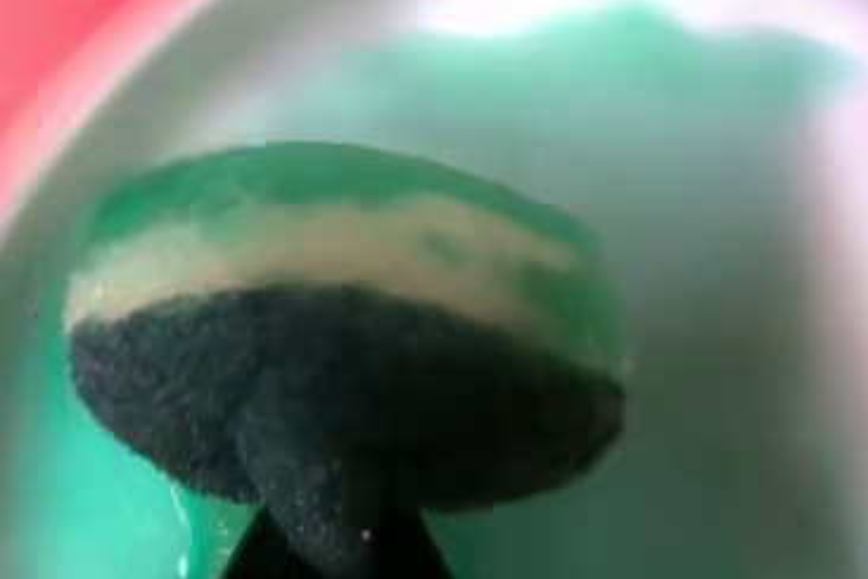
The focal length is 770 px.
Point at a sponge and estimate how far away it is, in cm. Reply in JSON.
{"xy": [345, 342], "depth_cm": 8.2}
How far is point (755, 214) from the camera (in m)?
0.102
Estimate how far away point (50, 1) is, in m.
0.086
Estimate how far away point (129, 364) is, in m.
0.083
